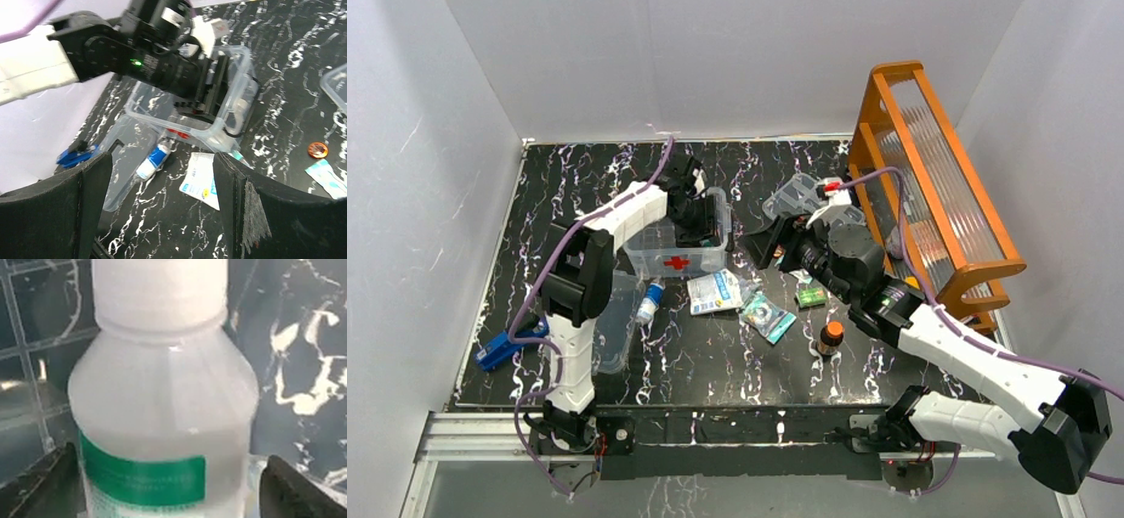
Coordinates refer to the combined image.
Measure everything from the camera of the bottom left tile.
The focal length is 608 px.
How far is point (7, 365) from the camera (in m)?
0.158
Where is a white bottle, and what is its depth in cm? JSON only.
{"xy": [155, 427], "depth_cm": 13.1}
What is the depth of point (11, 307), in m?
0.150
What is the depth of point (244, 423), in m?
0.137
